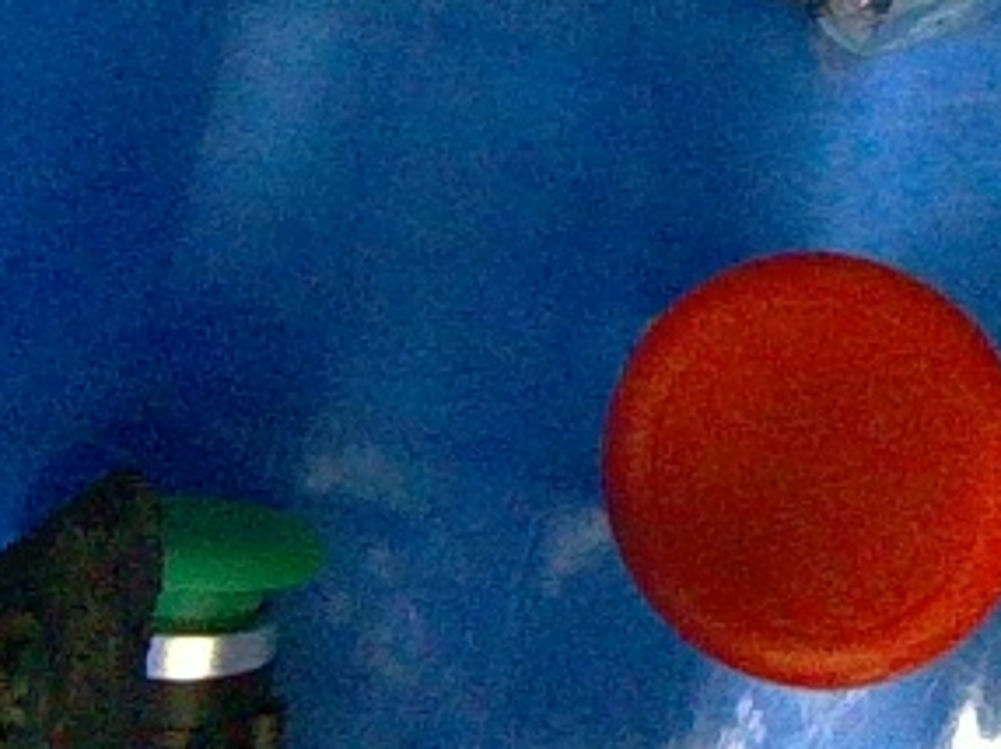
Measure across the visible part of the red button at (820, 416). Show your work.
Physical size ≈ 3.7 cm
Opposite edges: (820, 257), (820, 687)
Size in the image = 687 - 257 = 430 px
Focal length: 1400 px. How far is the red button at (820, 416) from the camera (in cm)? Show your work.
Distance from the camera = focal length × physical size / size in the image = 1400 × 3.7 / 430 = 12.0 cm
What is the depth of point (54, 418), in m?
0.200
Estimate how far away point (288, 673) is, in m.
0.192
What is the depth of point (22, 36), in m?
0.213
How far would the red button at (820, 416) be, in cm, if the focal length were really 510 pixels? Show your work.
Distance from the camera = focal length × physical size / size in the image = 510 × 3.7 / 430 = 4.4 cm
